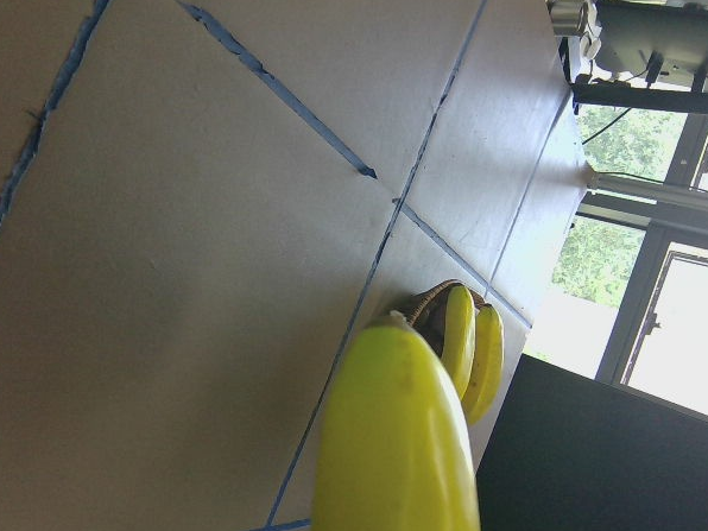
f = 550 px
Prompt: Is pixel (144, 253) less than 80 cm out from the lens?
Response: Yes.

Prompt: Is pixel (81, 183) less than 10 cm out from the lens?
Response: No.

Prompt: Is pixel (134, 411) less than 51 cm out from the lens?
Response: Yes.

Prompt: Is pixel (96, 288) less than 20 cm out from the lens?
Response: No.

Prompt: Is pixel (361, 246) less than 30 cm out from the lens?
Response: No.

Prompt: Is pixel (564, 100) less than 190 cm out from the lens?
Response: Yes.

